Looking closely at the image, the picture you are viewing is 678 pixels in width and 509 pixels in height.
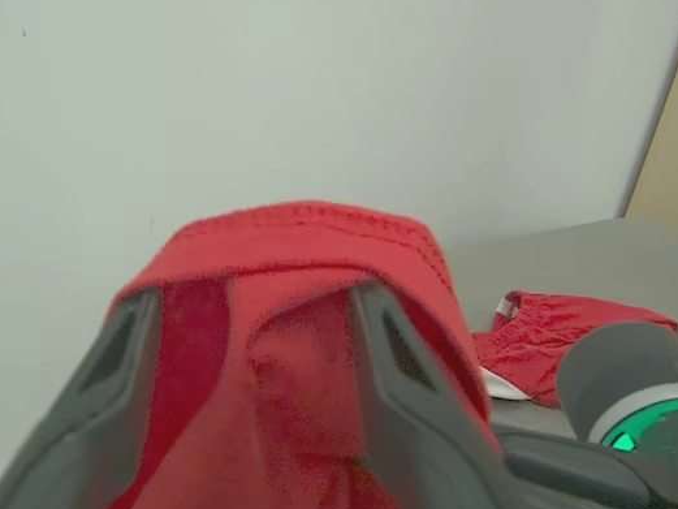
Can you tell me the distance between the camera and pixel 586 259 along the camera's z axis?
3.602 feet

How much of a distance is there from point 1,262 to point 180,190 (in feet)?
0.77

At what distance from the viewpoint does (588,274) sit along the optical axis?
1024mm

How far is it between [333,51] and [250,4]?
6.13 inches

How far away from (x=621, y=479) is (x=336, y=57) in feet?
2.62

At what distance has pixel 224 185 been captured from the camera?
830mm

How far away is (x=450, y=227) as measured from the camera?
3.992 feet

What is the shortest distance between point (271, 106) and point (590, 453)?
734mm

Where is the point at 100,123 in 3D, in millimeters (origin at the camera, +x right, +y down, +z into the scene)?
(-263, -147, 679)

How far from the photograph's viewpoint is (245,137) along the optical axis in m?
0.83

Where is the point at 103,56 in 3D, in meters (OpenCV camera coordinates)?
(-0.251, -0.213, 0.657)

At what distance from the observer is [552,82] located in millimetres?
1284

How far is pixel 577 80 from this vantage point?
134.5cm

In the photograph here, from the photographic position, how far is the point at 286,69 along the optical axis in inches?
33.00

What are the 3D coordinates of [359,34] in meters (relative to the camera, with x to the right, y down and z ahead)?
(0.028, -0.307, 0.905)

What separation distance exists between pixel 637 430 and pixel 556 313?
1.586 feet

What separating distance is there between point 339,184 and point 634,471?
2.718ft

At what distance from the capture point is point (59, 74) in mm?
628
